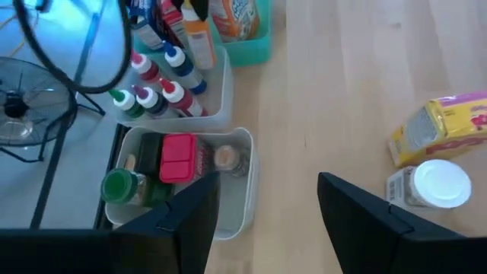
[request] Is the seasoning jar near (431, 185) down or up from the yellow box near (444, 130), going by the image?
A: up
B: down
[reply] B
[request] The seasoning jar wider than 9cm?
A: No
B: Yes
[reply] A
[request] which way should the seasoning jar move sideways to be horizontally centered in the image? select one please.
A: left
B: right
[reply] A
